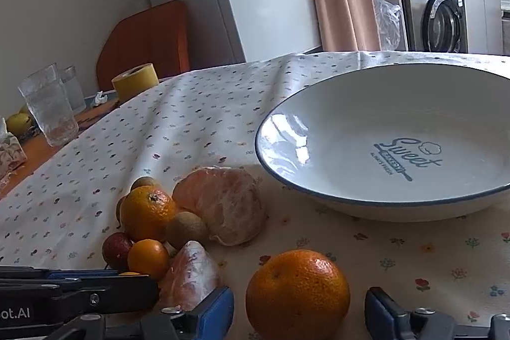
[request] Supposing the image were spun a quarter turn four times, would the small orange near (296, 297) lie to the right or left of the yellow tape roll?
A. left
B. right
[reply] B
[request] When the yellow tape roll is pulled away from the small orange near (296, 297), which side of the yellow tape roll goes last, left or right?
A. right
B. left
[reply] A
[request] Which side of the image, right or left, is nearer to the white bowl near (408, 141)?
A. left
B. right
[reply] B
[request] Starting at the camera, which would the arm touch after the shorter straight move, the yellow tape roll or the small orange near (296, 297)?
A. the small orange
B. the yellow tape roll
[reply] A
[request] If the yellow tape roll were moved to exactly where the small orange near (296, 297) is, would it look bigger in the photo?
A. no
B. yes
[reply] B
